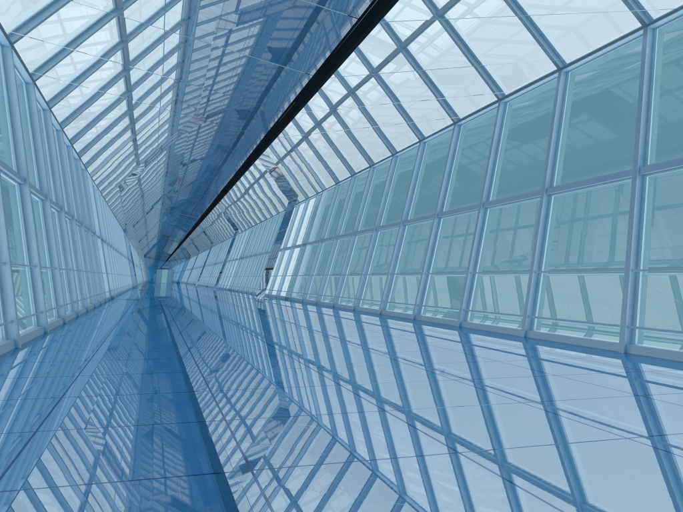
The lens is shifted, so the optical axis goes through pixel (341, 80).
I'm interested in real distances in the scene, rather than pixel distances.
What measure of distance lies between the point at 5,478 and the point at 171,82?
7.65 m

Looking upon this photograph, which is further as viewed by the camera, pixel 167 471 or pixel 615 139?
pixel 615 139

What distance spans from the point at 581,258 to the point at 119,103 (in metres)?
40.2

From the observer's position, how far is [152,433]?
119 inches

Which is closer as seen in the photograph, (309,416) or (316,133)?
(309,416)

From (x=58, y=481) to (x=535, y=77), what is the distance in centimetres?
971

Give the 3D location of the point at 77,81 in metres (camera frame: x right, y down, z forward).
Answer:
(-4.98, 0.02, 10.66)

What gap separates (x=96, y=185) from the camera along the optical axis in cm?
2254

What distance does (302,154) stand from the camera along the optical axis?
14.4 m

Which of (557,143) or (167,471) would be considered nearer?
(167,471)

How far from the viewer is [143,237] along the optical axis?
164 feet

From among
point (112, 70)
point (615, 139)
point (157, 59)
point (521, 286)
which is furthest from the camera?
point (615, 139)

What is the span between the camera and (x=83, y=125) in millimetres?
14006

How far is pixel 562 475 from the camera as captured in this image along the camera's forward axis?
2432 mm

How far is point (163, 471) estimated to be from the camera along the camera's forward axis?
2440 mm

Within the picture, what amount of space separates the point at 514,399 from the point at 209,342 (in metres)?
4.65

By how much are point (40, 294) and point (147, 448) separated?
693 cm

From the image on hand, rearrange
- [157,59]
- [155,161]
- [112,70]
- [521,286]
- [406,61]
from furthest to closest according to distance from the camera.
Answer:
[521,286] → [155,161] → [112,70] → [157,59] → [406,61]

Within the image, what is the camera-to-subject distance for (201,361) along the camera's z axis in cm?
571

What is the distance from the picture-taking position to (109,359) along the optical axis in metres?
5.78

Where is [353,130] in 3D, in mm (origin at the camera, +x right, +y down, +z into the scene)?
(273, 1112, 12495)

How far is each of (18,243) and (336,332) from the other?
12.6 meters

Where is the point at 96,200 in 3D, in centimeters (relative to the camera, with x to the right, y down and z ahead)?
(-1030, 505, 2373)
